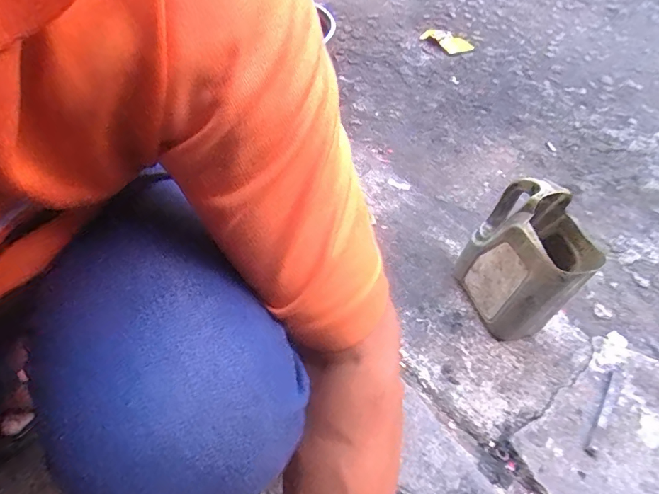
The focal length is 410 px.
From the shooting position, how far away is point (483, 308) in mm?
615

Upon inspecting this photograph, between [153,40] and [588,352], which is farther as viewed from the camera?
[588,352]

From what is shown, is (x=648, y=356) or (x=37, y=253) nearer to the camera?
(x=37, y=253)

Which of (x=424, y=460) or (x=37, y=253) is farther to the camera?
(x=424, y=460)

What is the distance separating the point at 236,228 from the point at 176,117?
5.9 centimetres

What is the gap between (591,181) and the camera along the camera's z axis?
91.1 cm

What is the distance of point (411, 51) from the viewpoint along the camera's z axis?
123.8 centimetres

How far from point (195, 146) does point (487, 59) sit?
50.55 inches

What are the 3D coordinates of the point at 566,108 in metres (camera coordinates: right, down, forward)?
(0.616, -0.360, 1.078)

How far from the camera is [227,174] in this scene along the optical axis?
184mm

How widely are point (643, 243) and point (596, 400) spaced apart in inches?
15.67

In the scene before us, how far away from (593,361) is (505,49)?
1.044 meters

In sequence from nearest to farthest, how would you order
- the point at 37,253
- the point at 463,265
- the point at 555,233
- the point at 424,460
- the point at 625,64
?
the point at 37,253
the point at 424,460
the point at 555,233
the point at 463,265
the point at 625,64

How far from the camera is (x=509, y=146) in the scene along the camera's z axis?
38.15 inches

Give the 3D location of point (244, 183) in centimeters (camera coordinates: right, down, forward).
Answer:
(-3.8, -2.9, 18.8)

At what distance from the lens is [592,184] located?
90.1 centimetres

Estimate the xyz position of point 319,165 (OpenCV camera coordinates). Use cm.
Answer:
(-0.5, -4.0, 20.1)

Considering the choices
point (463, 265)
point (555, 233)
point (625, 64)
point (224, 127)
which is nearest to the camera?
point (224, 127)

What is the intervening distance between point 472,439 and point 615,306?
14.90 inches

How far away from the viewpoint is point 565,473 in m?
0.493

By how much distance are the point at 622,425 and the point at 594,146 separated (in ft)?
2.291

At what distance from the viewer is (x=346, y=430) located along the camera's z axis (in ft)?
0.789

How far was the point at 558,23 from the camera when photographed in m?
1.336
